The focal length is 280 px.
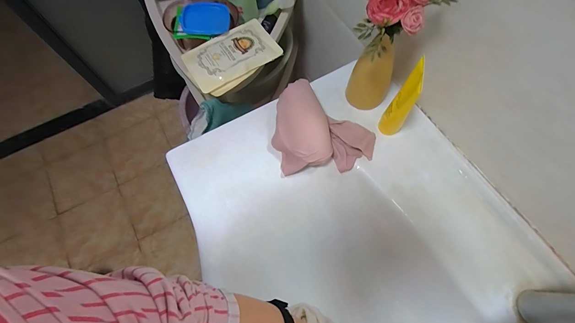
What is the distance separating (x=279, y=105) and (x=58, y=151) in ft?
4.97

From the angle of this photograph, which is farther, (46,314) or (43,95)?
(43,95)

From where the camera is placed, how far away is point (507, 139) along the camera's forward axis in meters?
0.39

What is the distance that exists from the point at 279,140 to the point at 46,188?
5.067 feet

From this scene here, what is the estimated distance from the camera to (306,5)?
748mm

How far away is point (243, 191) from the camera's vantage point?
47.8 cm

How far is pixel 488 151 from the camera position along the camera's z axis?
426 mm

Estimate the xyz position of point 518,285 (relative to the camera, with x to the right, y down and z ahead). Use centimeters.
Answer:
(33.4, 18.0, 40.6)

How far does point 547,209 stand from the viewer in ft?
1.26

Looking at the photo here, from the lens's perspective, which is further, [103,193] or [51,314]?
[103,193]

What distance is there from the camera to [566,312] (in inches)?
13.21

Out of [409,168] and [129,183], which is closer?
[409,168]

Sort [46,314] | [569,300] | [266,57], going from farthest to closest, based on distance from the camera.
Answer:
1. [266,57]
2. [569,300]
3. [46,314]

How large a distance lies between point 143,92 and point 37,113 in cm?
58.2

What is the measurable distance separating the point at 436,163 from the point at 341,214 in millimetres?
181

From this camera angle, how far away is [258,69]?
0.54 metres

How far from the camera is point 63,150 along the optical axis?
146.0 cm

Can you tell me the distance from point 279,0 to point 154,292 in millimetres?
609

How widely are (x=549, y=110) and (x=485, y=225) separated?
0.614ft

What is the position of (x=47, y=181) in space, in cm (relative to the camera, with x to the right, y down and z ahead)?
(-122.4, 10.4, 143.2)

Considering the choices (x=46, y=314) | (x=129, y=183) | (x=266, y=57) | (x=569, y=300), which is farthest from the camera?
(x=129, y=183)

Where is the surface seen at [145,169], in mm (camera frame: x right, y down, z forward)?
(-727, 39, 1436)

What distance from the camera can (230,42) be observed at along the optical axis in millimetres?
555
